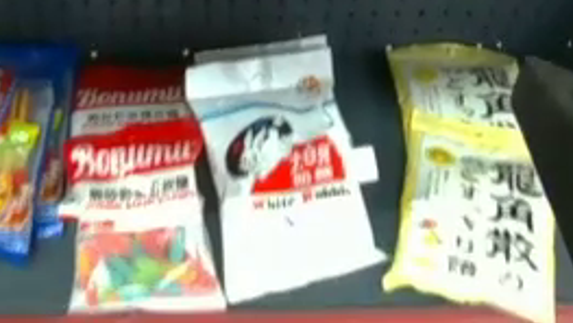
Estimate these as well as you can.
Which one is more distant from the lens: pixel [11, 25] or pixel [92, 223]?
Of pixel [11, 25] and pixel [92, 223], the more distant from the viewpoint is pixel [11, 25].
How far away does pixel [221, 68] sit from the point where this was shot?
Pixel [221, 68] appears at a camera distance of 66.1 cm.
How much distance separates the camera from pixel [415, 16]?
From the viewpoint of this photo, pixel [415, 16] is 75.4 cm away.
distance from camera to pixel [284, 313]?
Relative to the camera, pixel [284, 313] sits at a depth of 59.6 cm.
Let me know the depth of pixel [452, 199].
From where the picture was taken, pixel [452, 199] is about 65.7 cm away.
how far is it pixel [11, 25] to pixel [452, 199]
Pixel [11, 25] and pixel [452, 199] are 45.6 cm apart.
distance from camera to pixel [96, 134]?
The z-distance from the camera to pixel [96, 134] is 63.6 cm.
